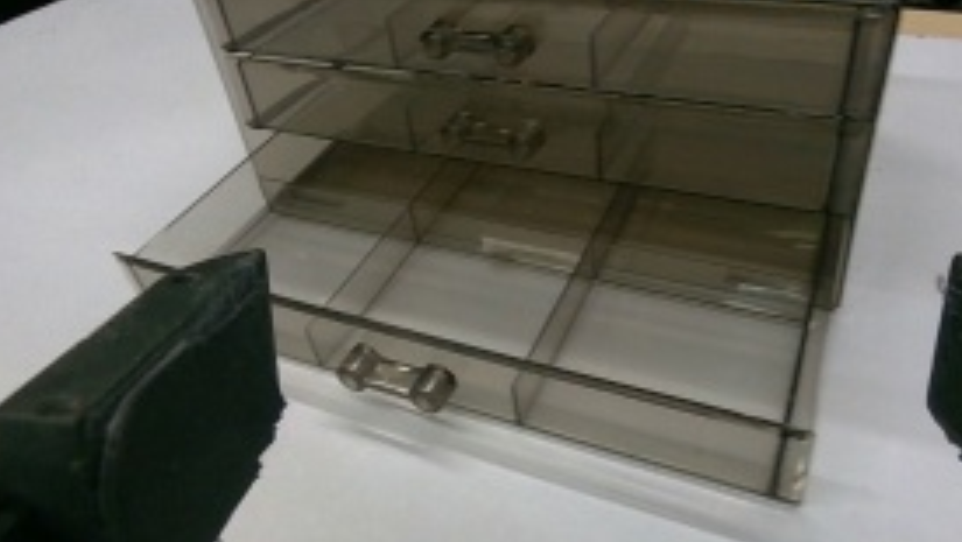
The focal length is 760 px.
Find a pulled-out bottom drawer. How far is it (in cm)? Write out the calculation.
Location: (575, 305)
Edge pixels: (144, 246), (810, 357)
Span in pixels = sqrt((810 - 144)^2 + (357 - 246)^2) = 675 px
Physical span: about 22.4 cm
Depth = focal length * physical span / span in pixels = 760 * 22.4 / 675 = 25.2 cm
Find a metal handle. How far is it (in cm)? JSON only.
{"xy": [425, 386], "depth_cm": 21.3}
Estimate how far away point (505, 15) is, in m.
0.230
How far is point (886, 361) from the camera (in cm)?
23.2
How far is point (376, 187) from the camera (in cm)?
32.8
